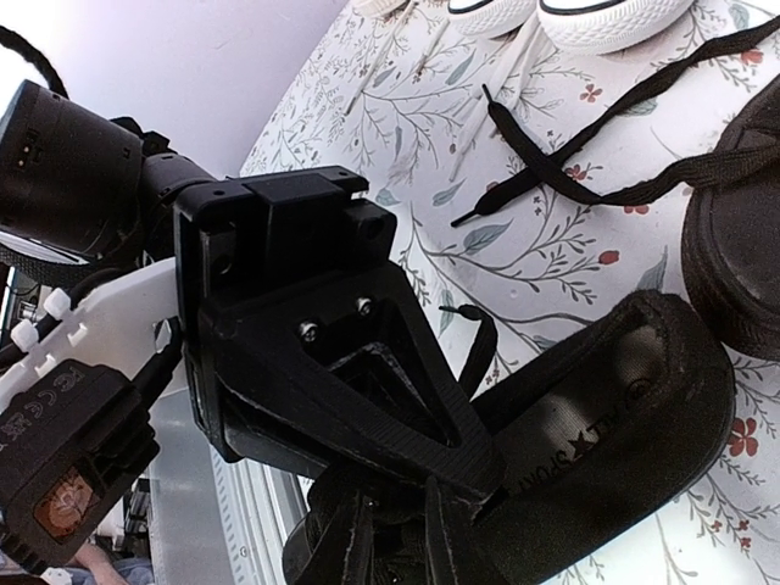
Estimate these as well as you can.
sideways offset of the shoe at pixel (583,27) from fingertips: Right 8.6 cm.
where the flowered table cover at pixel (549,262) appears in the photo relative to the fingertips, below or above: Above.
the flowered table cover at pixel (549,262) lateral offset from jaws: Right 7.1 cm.
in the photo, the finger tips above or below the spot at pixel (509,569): Above.
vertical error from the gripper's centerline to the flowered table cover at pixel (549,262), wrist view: Up 2.1 cm.
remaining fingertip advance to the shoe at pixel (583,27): 12.3 cm.
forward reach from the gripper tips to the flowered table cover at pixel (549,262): 10.7 cm.
